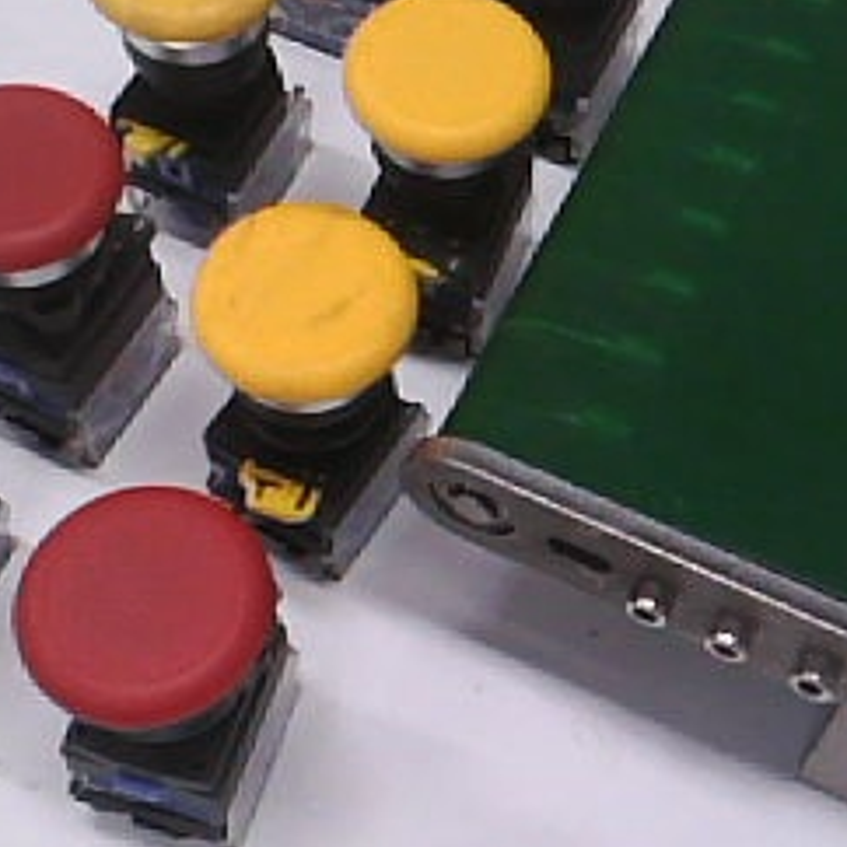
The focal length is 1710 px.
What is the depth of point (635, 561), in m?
0.276
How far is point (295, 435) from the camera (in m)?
0.303
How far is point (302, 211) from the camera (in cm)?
29.2
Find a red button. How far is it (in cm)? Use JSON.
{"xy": [148, 593], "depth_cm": 25.8}
